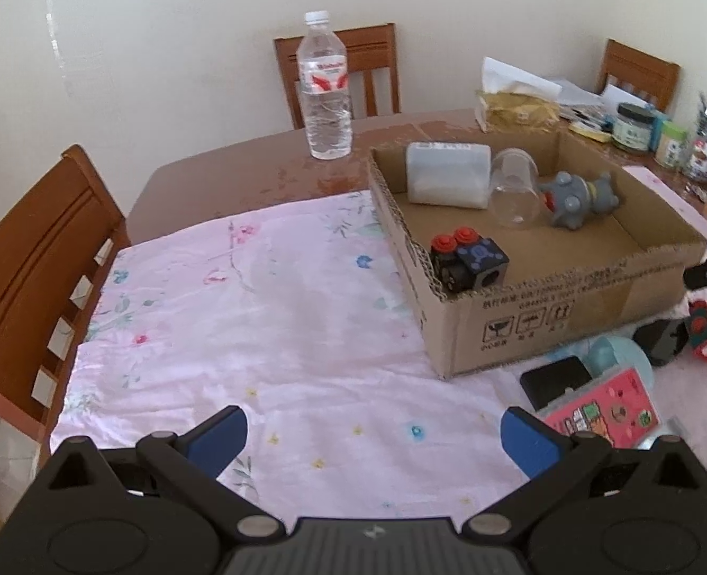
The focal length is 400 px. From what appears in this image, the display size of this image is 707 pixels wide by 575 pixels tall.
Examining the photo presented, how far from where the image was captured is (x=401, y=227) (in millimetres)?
277

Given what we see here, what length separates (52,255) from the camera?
41.2 centimetres

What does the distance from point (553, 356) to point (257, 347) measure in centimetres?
22.4

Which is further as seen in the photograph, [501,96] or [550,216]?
[501,96]

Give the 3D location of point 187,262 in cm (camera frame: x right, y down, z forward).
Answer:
(-17.8, -2.8, 39.6)

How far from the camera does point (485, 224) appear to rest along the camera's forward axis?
0.371 meters

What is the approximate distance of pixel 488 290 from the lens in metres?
0.210

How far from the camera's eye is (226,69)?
42.96 inches

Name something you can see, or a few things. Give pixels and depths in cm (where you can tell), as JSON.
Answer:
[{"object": "tissue pack", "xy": [519, 104], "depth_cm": 55.0}, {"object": "water bottle", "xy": [324, 101]}, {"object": "pink cloth", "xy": [252, 326], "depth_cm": 31.4}, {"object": "clear cup", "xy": [514, 187]}, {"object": "white bottle", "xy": [447, 174], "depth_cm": 36.6}, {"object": "cardboard box", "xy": [548, 311], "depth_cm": 23.0}]

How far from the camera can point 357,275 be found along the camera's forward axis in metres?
0.349

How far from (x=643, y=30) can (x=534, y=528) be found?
1690 millimetres

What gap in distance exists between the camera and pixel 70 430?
9.76 inches

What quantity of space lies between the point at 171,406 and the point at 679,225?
0.444 meters

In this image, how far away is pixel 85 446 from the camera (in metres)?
0.075

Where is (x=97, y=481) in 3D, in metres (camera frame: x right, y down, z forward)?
(-0.056, 0.040, 0.064)

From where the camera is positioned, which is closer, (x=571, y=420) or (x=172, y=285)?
(x=571, y=420)

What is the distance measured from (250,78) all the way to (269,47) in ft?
0.400

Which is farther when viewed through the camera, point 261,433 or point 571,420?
point 261,433
